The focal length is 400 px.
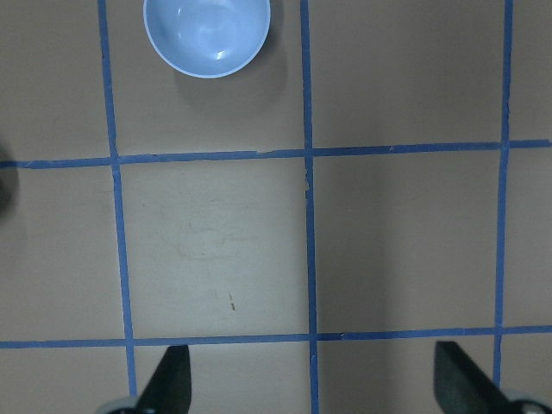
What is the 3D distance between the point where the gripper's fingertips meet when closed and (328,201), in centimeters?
35.4

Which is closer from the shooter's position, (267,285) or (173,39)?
(173,39)

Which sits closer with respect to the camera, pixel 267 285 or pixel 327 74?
pixel 327 74

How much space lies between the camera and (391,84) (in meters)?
0.486

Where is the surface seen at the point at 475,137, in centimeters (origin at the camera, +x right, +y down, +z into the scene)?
(24.3, -8.8, 49.3)

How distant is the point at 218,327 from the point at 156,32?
0.367 m

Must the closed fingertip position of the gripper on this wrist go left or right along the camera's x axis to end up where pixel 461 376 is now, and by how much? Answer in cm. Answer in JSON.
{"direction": "right", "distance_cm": 4.4}

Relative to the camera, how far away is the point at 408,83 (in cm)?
48.5

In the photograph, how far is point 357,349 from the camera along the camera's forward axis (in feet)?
1.729

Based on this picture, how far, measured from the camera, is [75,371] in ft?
1.754

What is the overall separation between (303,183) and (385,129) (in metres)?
0.121

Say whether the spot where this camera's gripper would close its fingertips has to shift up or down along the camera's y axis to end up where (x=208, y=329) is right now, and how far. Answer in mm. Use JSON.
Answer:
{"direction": "down", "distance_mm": 101}

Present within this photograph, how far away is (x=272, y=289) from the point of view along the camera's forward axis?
1.702 ft

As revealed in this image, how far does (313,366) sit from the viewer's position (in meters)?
0.529

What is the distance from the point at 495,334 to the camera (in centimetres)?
52.4

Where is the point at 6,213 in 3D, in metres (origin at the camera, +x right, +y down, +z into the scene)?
(-0.347, 0.006, 0.509)

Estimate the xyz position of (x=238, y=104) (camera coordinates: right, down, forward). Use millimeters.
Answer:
(-49, -127, 491)

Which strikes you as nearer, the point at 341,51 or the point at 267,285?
the point at 341,51

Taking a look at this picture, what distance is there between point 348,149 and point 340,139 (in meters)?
0.016

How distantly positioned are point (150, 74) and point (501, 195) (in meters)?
0.460

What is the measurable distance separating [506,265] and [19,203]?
24.70 inches

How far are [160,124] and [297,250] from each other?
23.2 cm

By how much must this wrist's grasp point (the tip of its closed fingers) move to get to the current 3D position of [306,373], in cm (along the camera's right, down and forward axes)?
(2.5, 16.1, 37.1)

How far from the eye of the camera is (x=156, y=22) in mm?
449

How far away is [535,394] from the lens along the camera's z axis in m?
0.533
